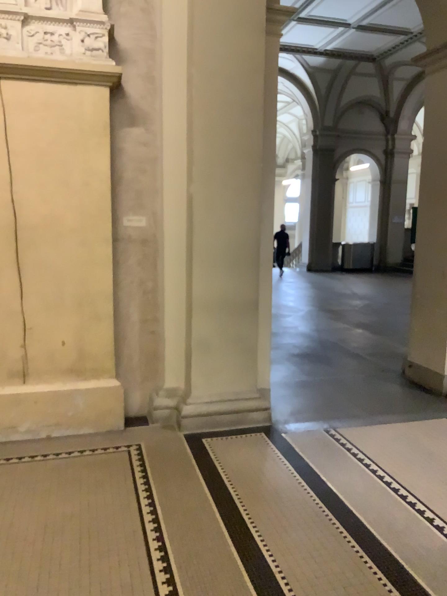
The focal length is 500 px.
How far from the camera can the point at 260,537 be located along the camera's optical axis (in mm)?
2537

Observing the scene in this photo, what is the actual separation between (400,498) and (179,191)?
2521 mm

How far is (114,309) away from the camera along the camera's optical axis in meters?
4.03

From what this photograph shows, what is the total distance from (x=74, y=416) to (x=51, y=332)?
654mm

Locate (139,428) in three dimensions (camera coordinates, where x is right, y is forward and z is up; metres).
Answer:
(-0.64, 3.87, -1.05)

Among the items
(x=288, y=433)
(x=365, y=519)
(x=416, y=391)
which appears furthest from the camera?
(x=416, y=391)

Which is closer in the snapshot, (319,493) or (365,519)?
(365,519)

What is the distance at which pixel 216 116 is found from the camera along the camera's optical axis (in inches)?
143

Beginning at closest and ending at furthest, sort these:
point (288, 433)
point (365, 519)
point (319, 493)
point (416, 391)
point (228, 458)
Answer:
point (365, 519)
point (319, 493)
point (228, 458)
point (288, 433)
point (416, 391)

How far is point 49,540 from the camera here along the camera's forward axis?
2504 mm

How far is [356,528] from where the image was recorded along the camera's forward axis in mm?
2621

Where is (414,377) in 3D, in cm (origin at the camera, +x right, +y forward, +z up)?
(181, 475, -81)

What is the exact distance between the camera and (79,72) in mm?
3484

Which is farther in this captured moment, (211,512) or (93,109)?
(93,109)

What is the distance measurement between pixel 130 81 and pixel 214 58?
0.65 m

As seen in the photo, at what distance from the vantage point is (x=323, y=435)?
12.4 ft

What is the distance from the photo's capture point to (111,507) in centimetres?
279

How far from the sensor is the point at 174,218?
3838 mm

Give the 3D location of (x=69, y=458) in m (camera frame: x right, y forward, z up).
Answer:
(-1.03, 3.38, -1.12)

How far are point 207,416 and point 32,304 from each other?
1544mm

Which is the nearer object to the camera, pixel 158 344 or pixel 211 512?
pixel 211 512

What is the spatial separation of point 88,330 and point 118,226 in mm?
853

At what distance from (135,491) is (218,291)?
1544 mm
